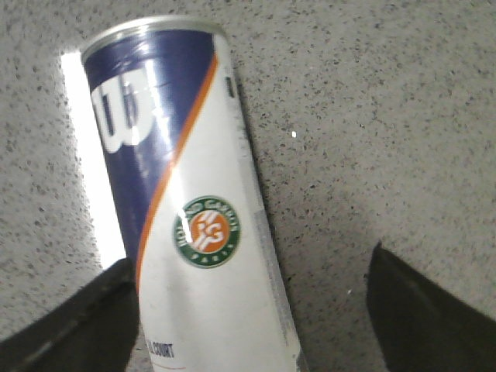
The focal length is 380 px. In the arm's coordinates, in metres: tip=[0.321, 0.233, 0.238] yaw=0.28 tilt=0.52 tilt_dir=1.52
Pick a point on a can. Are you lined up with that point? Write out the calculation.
Can: pixel (214, 306)
Going straight down, the gripper lands at: (235, 268)
Offset right in the picture ≈ -0.009 m
Offset up in the picture ≈ -0.015 m
Picture right, in the arm's axes = (cos(yaw), sin(yaw)) = (cos(0.28), sin(0.28)) = (0.961, 0.276)
Picture up, in the arm's axes = (-sin(yaw), cos(yaw)) = (-0.276, 0.961)
Move = offset right × picture right + offset up × picture up = -0.009 × (0.961, 0.276) + (-0.015) × (-0.276, 0.961) = (-0.005, -0.017) m
Goal = tip + move = (0.321, 0.233) + (-0.005, -0.017) = (0.316, 0.216) m
Length of the move = √((-0.005)² + (-0.017)²) = 0.018 m
Lined up (within 0.02 m)? 0.018 < 0.02, so yes
